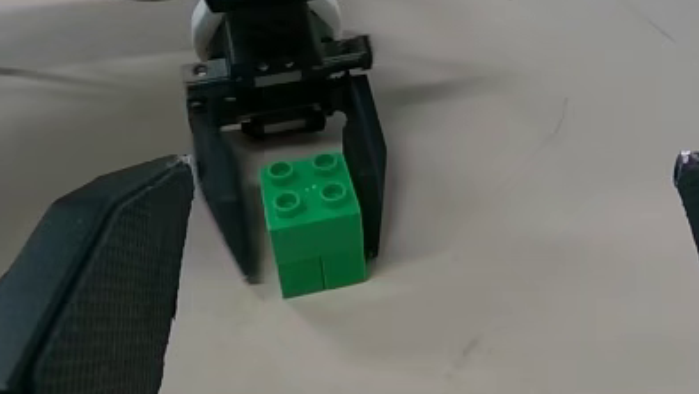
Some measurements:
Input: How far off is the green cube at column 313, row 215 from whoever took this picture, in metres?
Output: 0.24
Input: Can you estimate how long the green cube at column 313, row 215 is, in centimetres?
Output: 5
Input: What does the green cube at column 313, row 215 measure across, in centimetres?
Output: 3
